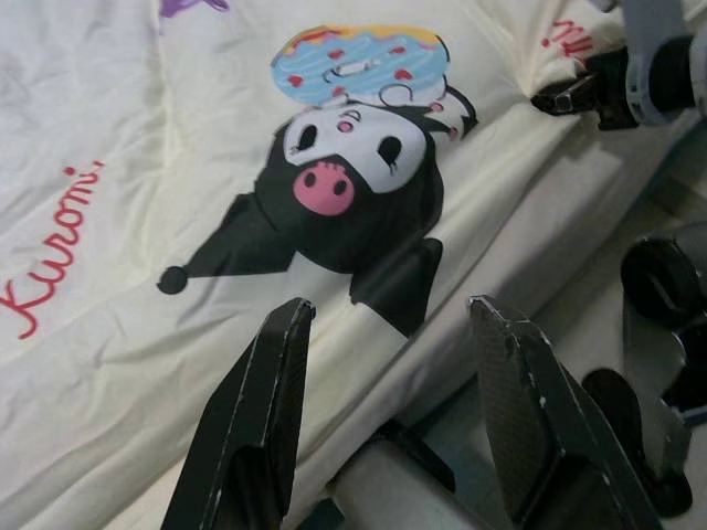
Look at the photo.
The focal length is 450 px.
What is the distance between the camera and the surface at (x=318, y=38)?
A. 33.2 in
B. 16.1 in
B. 16.1 in
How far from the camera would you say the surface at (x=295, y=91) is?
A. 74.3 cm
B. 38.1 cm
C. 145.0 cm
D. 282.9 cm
B. 38.1 cm
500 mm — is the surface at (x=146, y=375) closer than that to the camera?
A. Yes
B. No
A. Yes
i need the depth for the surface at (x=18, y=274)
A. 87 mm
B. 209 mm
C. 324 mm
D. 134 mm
C. 324 mm
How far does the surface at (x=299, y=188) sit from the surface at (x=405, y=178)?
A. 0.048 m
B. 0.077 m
B. 0.077 m
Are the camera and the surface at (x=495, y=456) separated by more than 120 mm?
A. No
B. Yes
A. No
